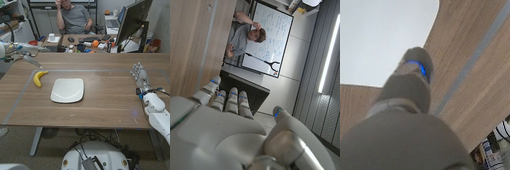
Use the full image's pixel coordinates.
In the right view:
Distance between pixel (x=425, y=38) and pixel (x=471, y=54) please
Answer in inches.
around 4.5 in
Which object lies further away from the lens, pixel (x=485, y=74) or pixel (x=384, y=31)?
pixel (x=485, y=74)
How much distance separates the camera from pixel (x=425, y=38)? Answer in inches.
around 14.4 in
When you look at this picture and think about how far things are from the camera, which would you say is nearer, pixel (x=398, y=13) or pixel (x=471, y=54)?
pixel (x=398, y=13)
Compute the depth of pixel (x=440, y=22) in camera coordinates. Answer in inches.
around 14.6 in
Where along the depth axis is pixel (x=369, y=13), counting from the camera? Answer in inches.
around 13.1 in
